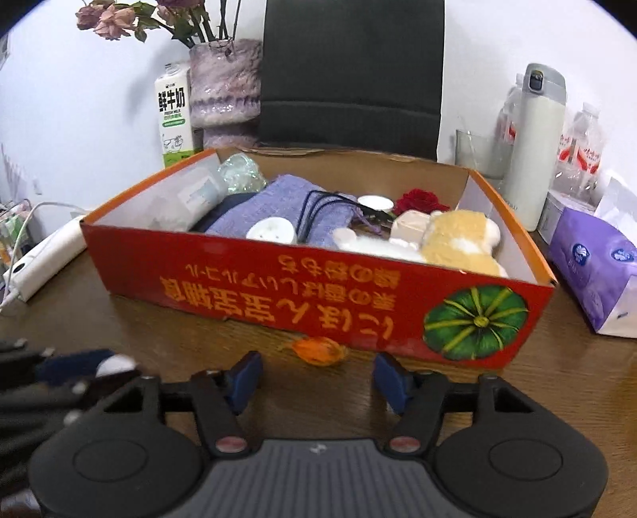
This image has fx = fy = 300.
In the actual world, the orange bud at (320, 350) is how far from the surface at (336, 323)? 17 millimetres.
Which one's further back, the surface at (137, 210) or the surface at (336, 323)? The surface at (137, 210).
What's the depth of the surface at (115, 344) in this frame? 172 millimetres.
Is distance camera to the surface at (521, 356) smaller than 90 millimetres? Nope.
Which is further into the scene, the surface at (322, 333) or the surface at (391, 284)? The surface at (322, 333).
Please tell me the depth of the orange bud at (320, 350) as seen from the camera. 163 millimetres.
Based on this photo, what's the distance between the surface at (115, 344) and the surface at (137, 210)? 126 millimetres.
